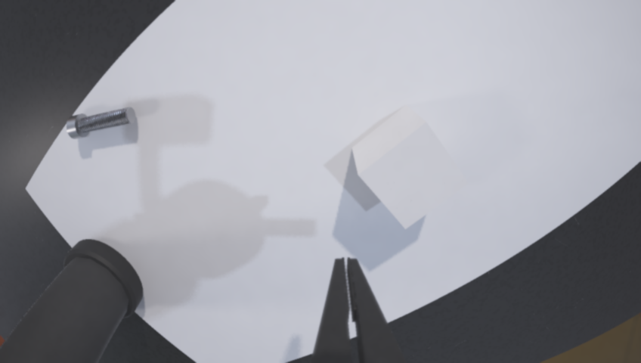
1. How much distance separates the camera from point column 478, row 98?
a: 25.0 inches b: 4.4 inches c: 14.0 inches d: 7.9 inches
d
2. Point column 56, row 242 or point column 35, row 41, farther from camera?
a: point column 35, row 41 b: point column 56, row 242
b
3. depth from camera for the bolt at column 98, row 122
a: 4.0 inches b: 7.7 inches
b
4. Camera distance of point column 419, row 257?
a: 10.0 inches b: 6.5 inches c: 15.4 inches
a
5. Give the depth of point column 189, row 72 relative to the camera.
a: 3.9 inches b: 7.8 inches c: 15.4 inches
b
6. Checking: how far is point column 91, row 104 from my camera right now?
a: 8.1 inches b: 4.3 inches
a
